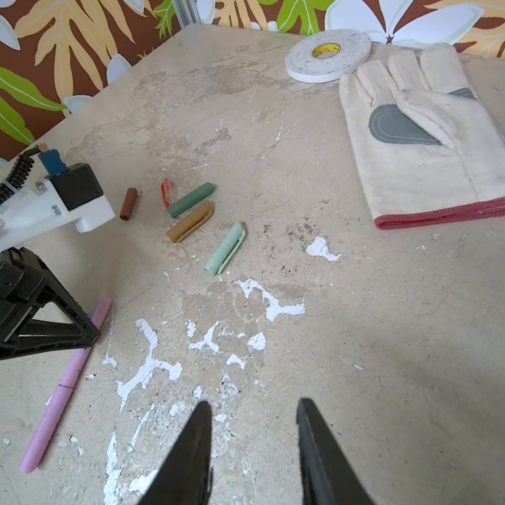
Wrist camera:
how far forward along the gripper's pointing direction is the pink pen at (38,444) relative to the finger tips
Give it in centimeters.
7.5 cm along the approach axis.

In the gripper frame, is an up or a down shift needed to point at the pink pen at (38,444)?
Go down.

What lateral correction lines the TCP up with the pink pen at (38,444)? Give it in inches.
About 6.6 in left.

